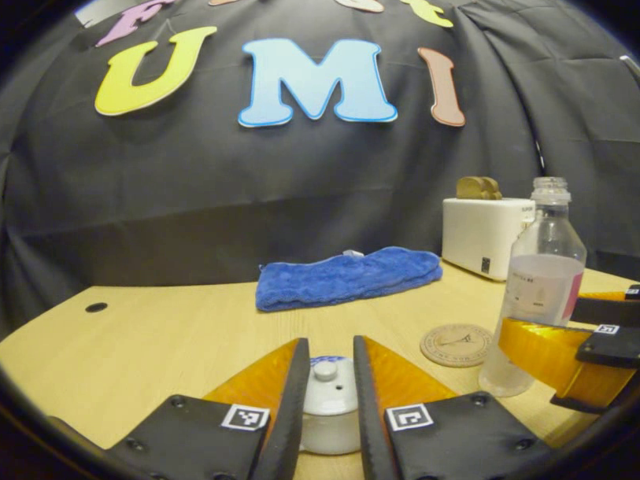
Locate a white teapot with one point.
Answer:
(323, 426)

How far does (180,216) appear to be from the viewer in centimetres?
51.1

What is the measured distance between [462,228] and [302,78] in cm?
55.8

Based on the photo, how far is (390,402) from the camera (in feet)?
0.230

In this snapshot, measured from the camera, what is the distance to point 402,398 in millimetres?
72

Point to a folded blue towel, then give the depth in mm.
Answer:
(345, 277), 505 mm

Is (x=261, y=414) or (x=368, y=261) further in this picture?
(x=368, y=261)

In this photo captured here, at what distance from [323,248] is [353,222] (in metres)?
0.101

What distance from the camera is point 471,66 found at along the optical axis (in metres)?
0.555

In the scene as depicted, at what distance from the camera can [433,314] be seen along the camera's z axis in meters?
0.346

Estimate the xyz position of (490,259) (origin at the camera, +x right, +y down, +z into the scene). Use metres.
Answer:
(0.325, 0.045, 0.401)

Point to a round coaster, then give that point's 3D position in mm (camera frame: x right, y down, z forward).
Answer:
(456,344), at (161, 144, 246)

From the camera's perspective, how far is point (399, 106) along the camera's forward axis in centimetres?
55.5

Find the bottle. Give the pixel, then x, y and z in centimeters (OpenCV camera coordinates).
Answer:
(538, 281), at (13.7, 3.1, 11.2)

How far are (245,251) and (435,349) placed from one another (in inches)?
18.13

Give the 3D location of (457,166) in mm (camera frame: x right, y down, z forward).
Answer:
(399, -240, 623)

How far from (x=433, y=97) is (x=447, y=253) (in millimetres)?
511

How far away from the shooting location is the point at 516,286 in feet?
0.425

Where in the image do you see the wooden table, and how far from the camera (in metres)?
(157, 344), 0.284 metres

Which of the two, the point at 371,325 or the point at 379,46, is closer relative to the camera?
the point at 371,325

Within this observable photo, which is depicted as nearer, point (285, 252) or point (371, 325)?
point (371, 325)

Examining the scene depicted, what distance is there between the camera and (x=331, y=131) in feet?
1.782

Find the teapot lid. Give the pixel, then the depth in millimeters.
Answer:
(325, 374), 117 millimeters
